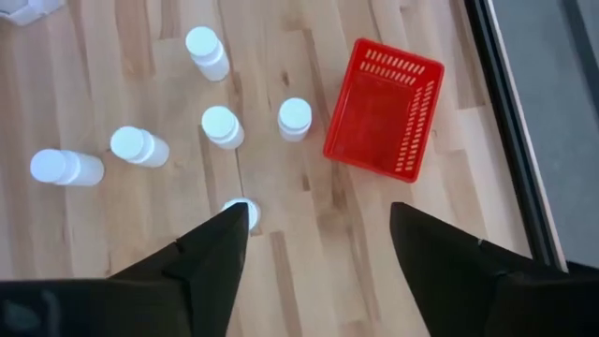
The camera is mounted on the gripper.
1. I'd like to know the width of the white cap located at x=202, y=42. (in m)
0.035 metres
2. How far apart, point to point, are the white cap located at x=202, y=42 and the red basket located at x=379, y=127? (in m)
0.245 metres
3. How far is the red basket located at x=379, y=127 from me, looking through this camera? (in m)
0.413 metres
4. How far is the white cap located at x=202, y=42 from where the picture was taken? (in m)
0.344 metres
